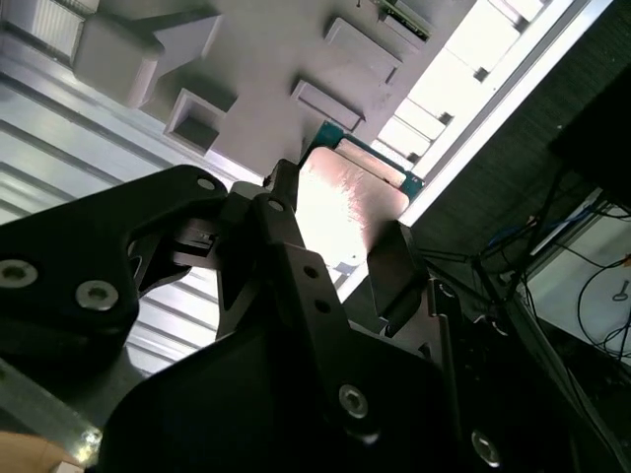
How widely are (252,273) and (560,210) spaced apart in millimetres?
1409

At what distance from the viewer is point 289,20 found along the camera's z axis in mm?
269

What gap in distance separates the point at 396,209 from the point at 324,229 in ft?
0.095

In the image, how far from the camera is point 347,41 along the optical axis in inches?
10.46

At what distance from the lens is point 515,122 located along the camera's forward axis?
3.673 feet

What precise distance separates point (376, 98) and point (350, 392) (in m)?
0.265

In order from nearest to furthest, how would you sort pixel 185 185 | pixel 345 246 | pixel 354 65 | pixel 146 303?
1. pixel 185 185
2. pixel 345 246
3. pixel 354 65
4. pixel 146 303

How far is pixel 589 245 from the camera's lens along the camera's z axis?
46.59 inches

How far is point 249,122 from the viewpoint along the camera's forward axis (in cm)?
30.8

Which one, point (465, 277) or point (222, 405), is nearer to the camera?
point (222, 405)

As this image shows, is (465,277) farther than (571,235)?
Yes

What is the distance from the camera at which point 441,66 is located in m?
0.288

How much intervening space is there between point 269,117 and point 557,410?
10.61 inches

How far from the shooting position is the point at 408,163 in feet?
1.087

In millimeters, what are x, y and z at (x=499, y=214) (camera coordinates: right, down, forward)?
(614, -63, 1289)

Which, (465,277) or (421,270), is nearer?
(421,270)

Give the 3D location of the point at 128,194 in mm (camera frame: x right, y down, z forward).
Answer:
(-43, -9, 91)

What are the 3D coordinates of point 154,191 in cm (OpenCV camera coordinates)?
(-3.9, -1.0, 9.6)

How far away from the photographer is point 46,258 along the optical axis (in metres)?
0.067

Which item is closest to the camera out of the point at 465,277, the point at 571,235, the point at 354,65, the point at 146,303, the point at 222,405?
the point at 222,405

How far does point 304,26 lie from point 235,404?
0.270 meters

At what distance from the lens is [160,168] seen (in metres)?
0.339

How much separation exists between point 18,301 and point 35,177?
1.169ft
